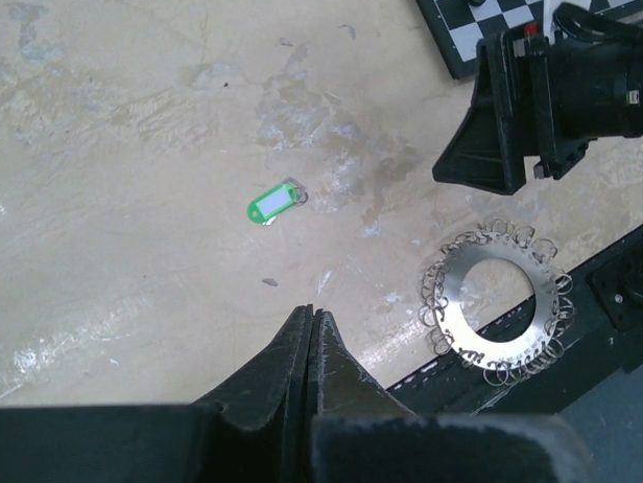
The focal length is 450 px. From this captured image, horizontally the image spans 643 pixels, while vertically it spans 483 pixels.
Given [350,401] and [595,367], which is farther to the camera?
[595,367]

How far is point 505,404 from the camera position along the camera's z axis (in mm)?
435

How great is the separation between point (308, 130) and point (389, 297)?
0.18 m

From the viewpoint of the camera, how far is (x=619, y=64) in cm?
24.1

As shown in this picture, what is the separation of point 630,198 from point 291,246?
15.75 inches

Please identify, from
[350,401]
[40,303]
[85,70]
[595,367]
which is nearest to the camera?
[350,401]

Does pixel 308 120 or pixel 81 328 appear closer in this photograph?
pixel 81 328

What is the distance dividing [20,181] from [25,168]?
0.038ft

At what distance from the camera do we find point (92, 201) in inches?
15.59

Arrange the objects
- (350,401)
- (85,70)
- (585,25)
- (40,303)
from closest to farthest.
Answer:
(350,401)
(585,25)
(40,303)
(85,70)

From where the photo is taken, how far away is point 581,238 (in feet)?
1.59

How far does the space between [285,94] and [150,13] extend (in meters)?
0.15

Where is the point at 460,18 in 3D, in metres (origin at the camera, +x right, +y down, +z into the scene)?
(0.148, -0.236, 0.466)

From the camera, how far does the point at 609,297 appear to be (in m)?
0.47

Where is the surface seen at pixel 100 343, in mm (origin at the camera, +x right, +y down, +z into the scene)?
(-186, 86, 383)

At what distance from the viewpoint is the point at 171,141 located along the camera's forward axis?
41.5 cm

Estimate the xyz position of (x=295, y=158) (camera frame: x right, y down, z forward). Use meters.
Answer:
(-0.024, -0.080, 0.435)

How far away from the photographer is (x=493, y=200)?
0.47 meters

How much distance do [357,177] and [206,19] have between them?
0.21 meters

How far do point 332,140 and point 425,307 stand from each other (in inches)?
7.44

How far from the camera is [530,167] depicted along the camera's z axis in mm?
477

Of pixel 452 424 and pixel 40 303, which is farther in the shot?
pixel 40 303

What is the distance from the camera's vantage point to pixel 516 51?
25.9 cm
